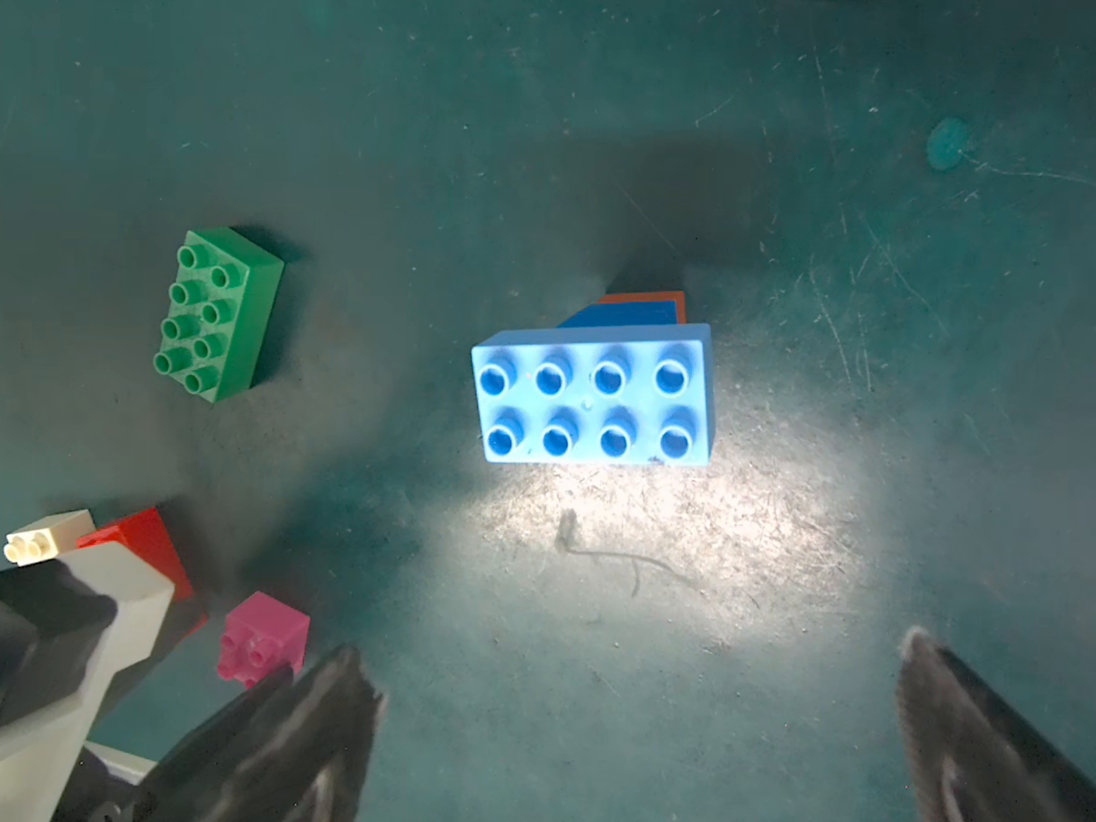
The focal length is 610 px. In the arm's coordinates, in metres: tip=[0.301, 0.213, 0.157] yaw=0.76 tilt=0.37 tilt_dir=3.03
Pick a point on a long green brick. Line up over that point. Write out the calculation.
Long green brick: at (219, 312)
Spot straight below the gripper: (714, 405)
Offset right in the picture ≈ -0.210 m
Offset up in the picture ≈ 0.030 m
Picture right, in the arm's axes = (cos(yaw), sin(yaw)) = (cos(0.76), sin(0.76)) = (0.725, 0.689)
Picture up, in the arm's axes = (-sin(yaw), cos(yaw)) = (-0.689, 0.725)
Move = offset right × picture right + offset up × picture up = -0.210 × (0.725, 0.689) + 0.030 × (-0.689, 0.725) = (-0.173, -0.123) m
Goal = tip + move = (0.301, 0.213) + (-0.173, -0.123) = (0.128, 0.090) m
Length of the move = √((-0.173)² + (-0.123)²) = 0.212 m
Lined up already (within 0.02 m)? 0.212 ≥ 0.02, so no
